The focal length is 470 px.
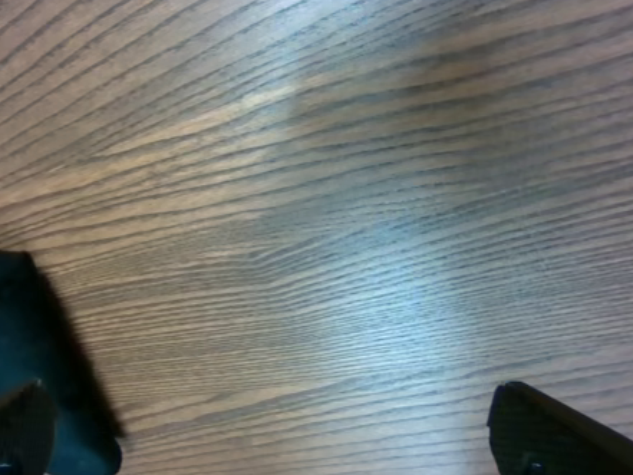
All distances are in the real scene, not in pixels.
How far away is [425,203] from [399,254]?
0.094ft

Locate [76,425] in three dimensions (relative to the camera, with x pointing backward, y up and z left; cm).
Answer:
(-29.9, -12.7, 16.2)

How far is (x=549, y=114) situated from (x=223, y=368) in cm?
21.5

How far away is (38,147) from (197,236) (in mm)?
95

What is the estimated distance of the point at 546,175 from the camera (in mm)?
197

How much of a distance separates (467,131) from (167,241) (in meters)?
0.15

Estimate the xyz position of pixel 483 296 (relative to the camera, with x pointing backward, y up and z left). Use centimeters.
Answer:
(-22.8, -2.8, -7.8)

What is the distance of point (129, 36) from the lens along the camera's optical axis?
195 mm

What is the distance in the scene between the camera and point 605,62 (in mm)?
175

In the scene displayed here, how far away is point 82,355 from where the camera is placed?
0.975ft

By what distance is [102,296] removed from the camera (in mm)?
269

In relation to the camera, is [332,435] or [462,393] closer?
[462,393]

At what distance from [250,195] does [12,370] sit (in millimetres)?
196

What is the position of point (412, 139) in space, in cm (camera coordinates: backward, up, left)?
(-19.8, 4.1, -3.9)

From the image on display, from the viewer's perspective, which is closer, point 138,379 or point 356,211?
point 356,211

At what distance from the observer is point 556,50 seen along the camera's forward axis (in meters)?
0.18

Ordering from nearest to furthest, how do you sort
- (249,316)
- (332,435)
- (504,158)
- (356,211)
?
(504,158) < (356,211) < (249,316) < (332,435)

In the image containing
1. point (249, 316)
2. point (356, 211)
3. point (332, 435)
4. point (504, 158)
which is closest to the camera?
point (504, 158)

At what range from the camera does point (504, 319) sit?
0.23m

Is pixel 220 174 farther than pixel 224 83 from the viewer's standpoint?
Yes

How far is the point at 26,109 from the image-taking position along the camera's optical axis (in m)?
0.22

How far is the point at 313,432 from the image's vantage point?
0.29 m

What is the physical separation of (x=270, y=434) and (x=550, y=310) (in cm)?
18.3
